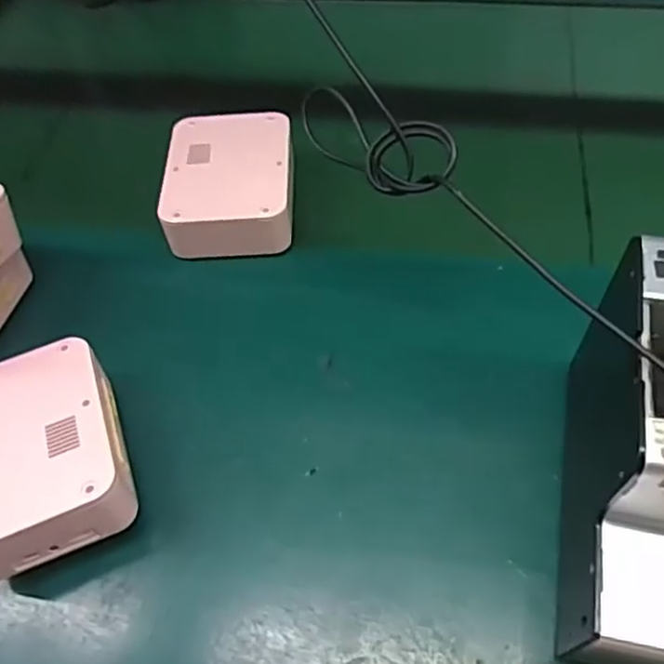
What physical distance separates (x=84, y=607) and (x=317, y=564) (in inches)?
5.54

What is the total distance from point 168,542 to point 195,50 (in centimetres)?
61.7

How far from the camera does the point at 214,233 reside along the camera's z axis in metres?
0.51

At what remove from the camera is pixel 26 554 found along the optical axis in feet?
1.23

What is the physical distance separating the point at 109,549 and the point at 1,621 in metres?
0.07

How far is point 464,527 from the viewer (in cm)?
40.8

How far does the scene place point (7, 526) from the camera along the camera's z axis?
36.6cm

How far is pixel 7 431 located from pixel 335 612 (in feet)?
0.72

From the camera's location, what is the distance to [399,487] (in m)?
0.42

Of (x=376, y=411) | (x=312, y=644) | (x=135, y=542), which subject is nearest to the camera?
(x=312, y=644)

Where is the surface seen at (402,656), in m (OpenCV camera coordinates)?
(0.039, 0.178, 0.368)

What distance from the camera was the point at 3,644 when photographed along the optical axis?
0.38m

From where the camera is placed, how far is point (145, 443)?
1.453 ft

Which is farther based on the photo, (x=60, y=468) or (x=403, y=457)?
(x=403, y=457)

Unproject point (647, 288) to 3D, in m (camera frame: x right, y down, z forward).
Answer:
(0.147, -0.020, 0.311)

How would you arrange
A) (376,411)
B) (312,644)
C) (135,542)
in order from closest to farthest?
1. (312,644)
2. (135,542)
3. (376,411)

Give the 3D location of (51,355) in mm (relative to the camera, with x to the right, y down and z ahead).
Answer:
(-183, 16, 437)

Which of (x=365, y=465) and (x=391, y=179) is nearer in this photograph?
(x=391, y=179)

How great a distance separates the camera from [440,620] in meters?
0.38

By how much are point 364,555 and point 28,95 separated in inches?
27.66

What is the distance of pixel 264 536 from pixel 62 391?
0.15m

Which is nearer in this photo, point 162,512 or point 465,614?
point 465,614

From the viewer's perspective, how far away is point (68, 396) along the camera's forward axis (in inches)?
16.08
